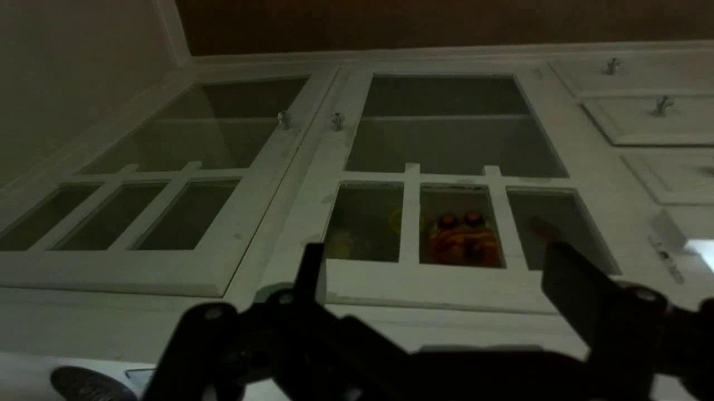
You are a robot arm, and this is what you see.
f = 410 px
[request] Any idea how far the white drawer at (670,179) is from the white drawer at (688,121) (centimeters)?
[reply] 24.9 cm
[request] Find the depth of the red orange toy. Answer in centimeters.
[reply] 55.7 cm
